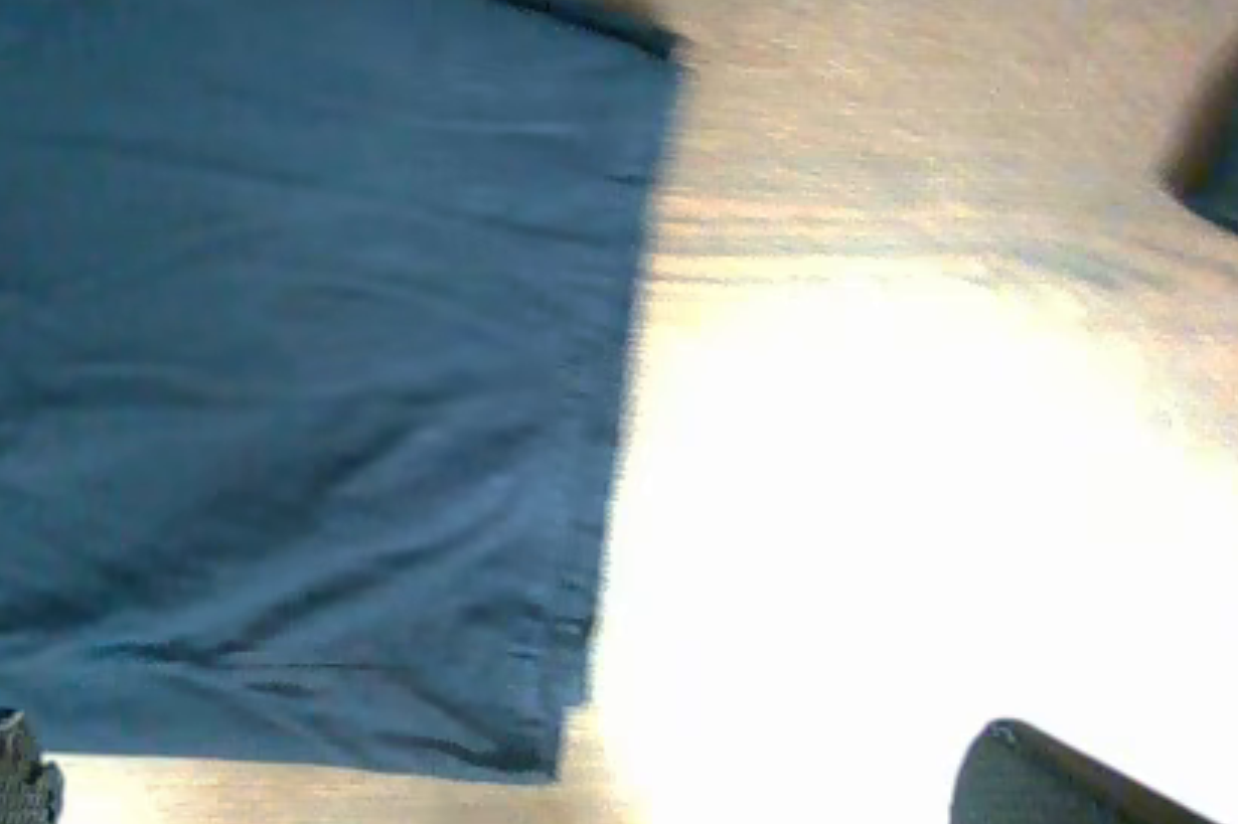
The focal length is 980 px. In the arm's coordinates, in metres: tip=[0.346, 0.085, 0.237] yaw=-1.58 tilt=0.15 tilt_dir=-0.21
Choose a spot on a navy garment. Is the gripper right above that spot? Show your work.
Navy garment: pixel (95, 218)
Where the gripper would land: (481, 308)
Gap right in the picture ≈ -0.126 m
Gap up in the picture ≈ 0.031 m
Picture right, in the arm's axes = (cos(yaw), sin(yaw)) = (cos(-1.58), sin(-1.58)) = (-0.009, -1.000)
Picture up, in the arm's axes = (-sin(yaw), cos(yaw)) = (1.000, -0.009)
Move = gap right × picture right + gap up × picture up = -0.126 × (-0.009, -1.000) + 0.031 × (1.000, -0.009) = (0.032, 0.126) m
Target = tip + move = (0.346, 0.085) + (0.032, 0.126) = (0.378, 0.211) m
Distance to move = √(0.032² + 0.126²) = 0.130 m
Lined up (within 0.02 m)? 0.130 ≥ 0.02, so no
